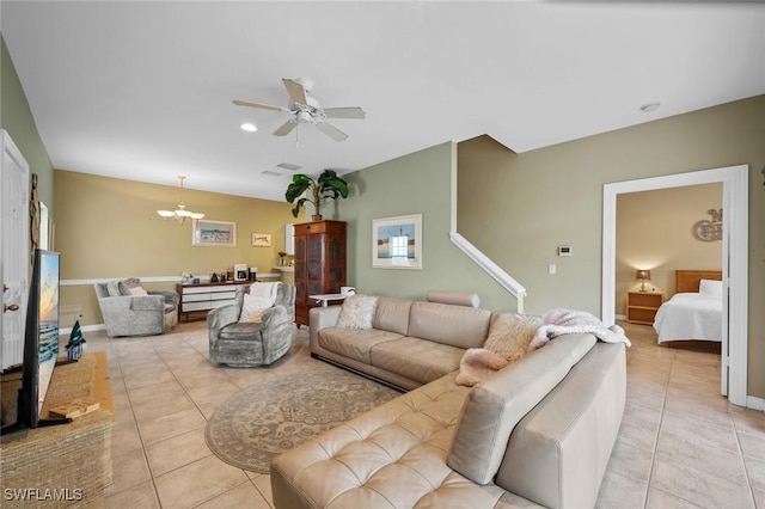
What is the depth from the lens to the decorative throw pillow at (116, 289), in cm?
506.2
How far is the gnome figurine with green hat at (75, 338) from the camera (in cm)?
214.1
